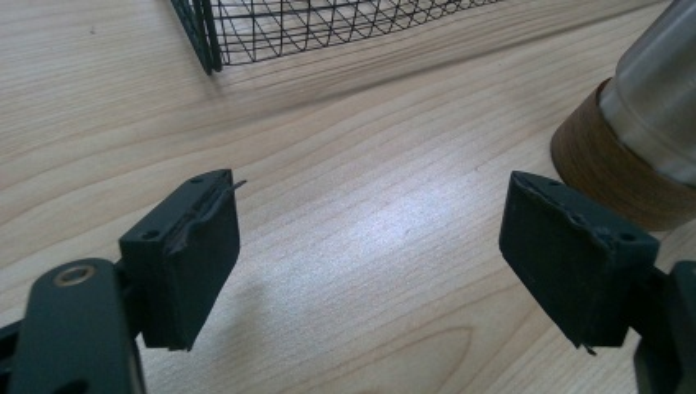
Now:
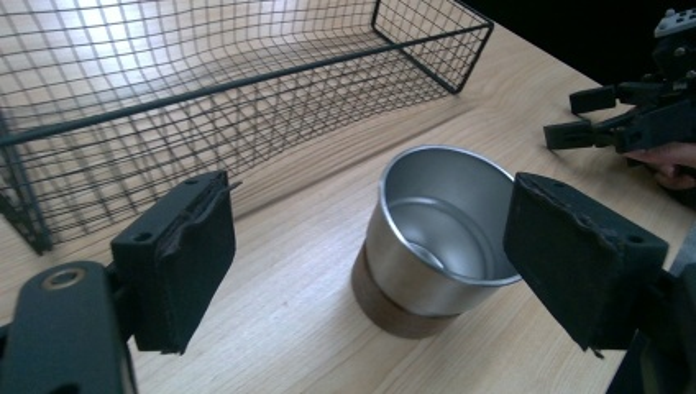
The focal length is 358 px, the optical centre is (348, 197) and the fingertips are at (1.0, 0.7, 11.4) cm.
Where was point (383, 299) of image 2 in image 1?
[619, 148]
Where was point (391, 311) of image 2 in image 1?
[631, 168]
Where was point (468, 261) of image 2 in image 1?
out of view
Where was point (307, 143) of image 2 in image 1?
[476, 11]
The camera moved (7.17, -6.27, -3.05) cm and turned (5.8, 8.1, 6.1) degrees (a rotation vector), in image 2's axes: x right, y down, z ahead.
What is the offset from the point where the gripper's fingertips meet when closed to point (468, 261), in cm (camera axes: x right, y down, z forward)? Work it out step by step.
In image 1: out of view, so can't triangulate
Depth by eye ≈ 21.6 cm
Right of the camera = (x − centre x) × depth ÷ focal length = (468 − 348) × 21.6 ÷ 358 = 7.2 cm
Down from the camera = (y − centre y) × depth ÷ focal length = (261 − 197) × 21.6 ÷ 358 = 3.9 cm
From the fingertips = (right, down, depth) − fingertips = (7.2, 3.9, 21.6) − (1.0, 0.7, 11.4) = (6.2, 3.2, 10.2) cm
Would closing now pinch that exact spot? no
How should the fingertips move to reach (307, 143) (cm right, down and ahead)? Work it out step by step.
In image 1: (476, 11)
Lens distortion: small
Without the rotation = (476, 11) rotated by (-5.8, -8.1, -6.1) degrees = (400, 51)
Shift in x = 400 − 307 = 93 px
Pixels from centre = 400 − 348 = 52 px
Depth = (focal length × move right − pixels from centre × move ahead) ÷ shift = (358 × 7.17 − 52 × (-3.05)) ÷ 93 = (2566.86 − (-158.6)) ÷ 93 = 2725.46 ÷ 93 = 29.3 cm
Right of the camera = (x − centre x) × depth ÷ focal length = (307 − 348) × 29.3 ÷ 358 = -3.4 cm
Down from the camera = (y − centre y) × depth ÷ focal length = (143 − 197) × 29.3 ÷ 358 = -4.4 cm
From the fingertips = (right, down, depth) − fingertips = (-3.4, -4.4, 29.3) − (1.0, 0.7, 11.4) = (-4.4, -5.1, 17.9) cm
Would closing now pinch that exact spot? no
